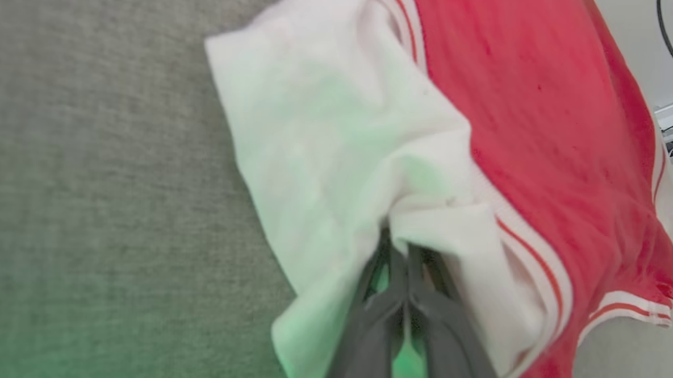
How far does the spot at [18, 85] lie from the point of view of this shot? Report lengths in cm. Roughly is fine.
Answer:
8
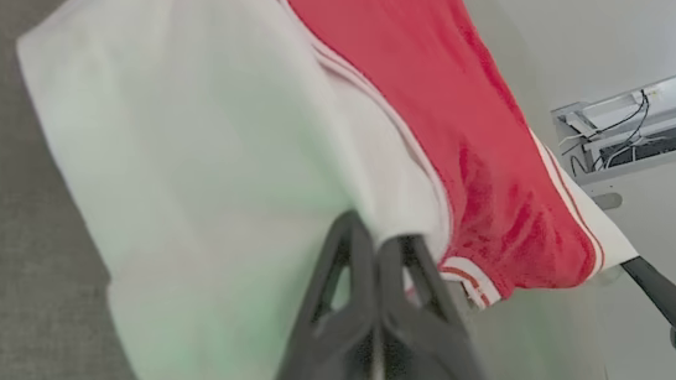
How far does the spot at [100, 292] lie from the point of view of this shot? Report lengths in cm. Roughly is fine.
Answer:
17
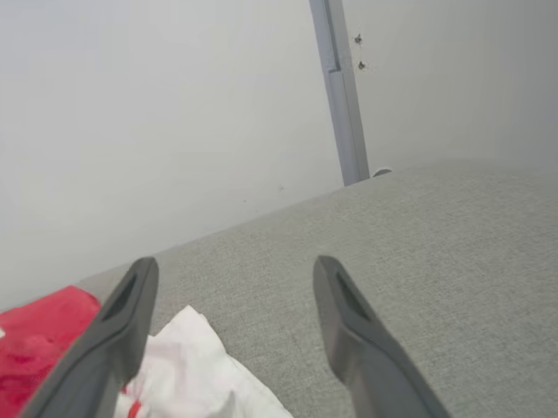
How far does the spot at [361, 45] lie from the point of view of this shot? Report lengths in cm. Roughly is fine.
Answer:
61
